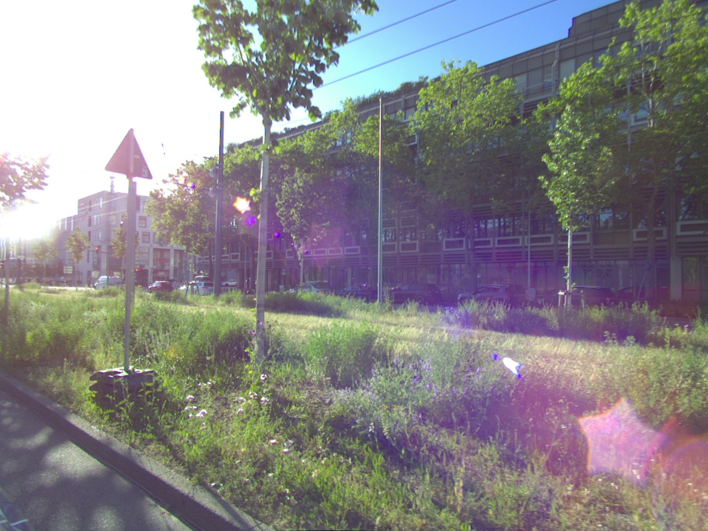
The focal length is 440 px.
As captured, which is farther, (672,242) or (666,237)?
(666,237)

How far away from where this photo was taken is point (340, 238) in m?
36.1

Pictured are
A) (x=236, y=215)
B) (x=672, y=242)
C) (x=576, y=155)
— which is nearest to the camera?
(x=576, y=155)

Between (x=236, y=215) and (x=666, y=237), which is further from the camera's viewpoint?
(x=236, y=215)

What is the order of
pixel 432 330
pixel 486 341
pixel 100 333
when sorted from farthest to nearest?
pixel 432 330, pixel 486 341, pixel 100 333

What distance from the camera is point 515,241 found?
38.6 meters

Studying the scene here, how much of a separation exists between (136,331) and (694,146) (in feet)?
84.3

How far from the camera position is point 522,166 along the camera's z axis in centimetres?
3071

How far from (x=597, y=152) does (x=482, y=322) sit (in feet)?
18.5

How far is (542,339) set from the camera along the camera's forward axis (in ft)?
31.9

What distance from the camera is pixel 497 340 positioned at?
29.9 ft

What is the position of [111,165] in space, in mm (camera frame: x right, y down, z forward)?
(-2630, -1054, 4664)

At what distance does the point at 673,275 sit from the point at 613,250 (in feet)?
14.1

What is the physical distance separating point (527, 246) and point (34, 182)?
34214 millimetres

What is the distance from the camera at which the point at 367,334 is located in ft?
33.6

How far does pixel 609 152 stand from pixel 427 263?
3182 centimetres

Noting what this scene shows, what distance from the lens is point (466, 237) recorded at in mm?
40346

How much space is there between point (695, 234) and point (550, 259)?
32.0 ft

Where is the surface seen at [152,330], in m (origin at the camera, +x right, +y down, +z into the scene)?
(-3.72, 1.17, 8.00)

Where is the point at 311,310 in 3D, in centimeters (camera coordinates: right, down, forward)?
(-161, 164, 1661)

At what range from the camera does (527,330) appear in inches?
453

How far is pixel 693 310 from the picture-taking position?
23445 mm

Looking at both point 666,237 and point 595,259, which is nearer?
point 666,237
